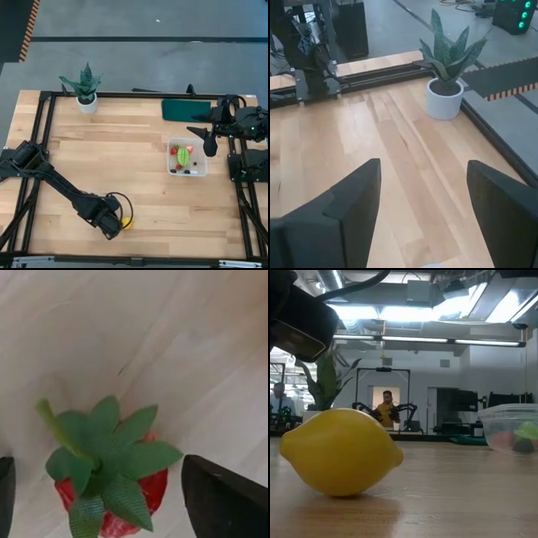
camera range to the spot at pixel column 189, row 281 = 11.2 centimetres.
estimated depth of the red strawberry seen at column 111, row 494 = 9.4 centimetres.
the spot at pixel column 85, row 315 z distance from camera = 10.5 centimetres.
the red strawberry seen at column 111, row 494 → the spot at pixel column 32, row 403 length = 3.8 centimetres.
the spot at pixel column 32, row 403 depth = 10.6 centimetres.
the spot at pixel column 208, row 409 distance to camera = 12.7 centimetres.
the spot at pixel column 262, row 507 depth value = 7.7 centimetres.
